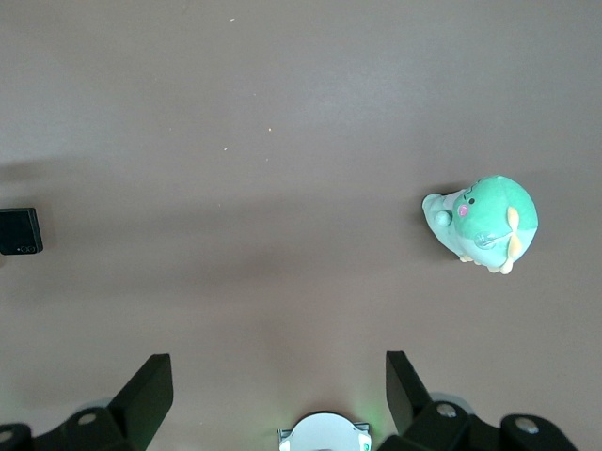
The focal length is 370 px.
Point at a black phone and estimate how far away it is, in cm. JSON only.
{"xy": [20, 229], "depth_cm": 64.2}
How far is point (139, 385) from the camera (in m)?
0.123
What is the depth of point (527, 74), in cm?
58.3
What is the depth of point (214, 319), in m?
0.695
